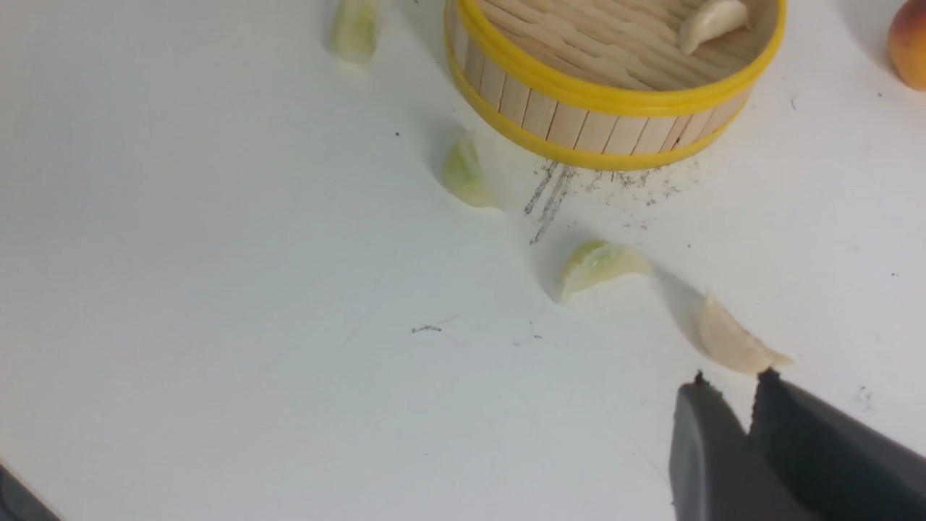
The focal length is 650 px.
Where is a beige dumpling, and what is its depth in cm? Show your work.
Pixel: (738, 349)
Edge pixels: (721, 364), (747, 331)
Span in pixels = √((747 - 721)² + (364 - 331)²) = 42 px
Actual span ≈ 2.4 cm
Distance = focal length · actual span / span in pixels = 650 · 2.4 / 42 = 37.1 cm
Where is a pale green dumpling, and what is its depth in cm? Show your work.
Pixel: (464, 179)
Edge pixels: (453, 145), (477, 207)
Span in pixels = √((477 - 453)² + (207 - 145)²) = 66 px
Actual span ≈ 4.1 cm
Distance = focal length · actual span / span in pixels = 650 · 4.1 / 66 = 40.4 cm
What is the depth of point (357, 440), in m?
0.342
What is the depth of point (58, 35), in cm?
44.9
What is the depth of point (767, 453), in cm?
10.1
